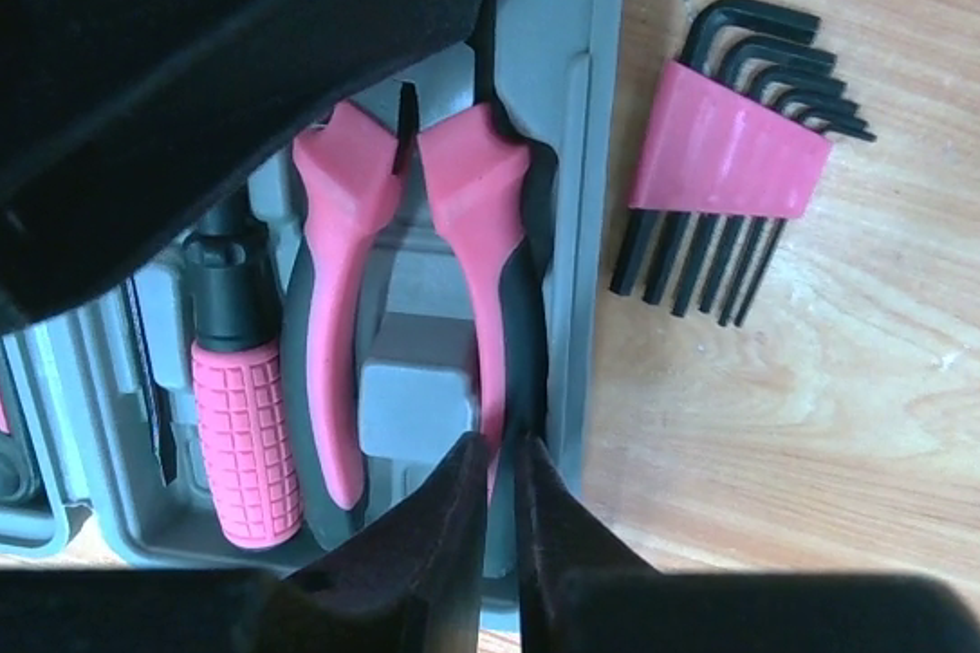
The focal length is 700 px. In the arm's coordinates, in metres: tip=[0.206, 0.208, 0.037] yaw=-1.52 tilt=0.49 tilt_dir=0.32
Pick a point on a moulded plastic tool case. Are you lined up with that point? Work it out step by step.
Moulded plastic tool case: at (74, 370)
Spot straight below the gripper: (503, 450)
Gap right in the image ≈ -0.098 m
Gap up in the image ≈ 0.013 m
Image right, in the arm's axes = (cos(yaw), sin(yaw)) = (cos(-1.52), sin(-1.52)) = (0.051, -0.999)
Image up, in the arm's axes = (-sin(yaw), cos(yaw)) = (0.999, 0.051)
Move = gap right * image right + gap up * image up = -0.098 * (0.051, -0.999) + 0.013 * (0.999, 0.051) = (0.008, 0.099) m
Target = tip + move = (0.206, 0.208) + (0.008, 0.099) = (0.214, 0.307) m
Distance to move = sqrt(0.008^2 + 0.099^2) = 0.099 m
Lined up (within 0.02 m)? 0.099 >= 0.02, so no
